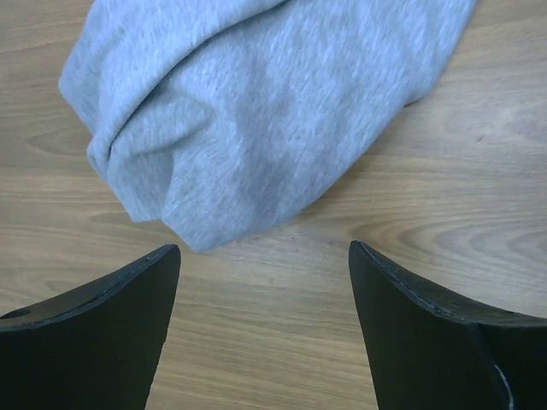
How far are the pincers' tips from the grey cloth at pixel (x=225, y=110)? Use cm. Answer: 7.4 cm
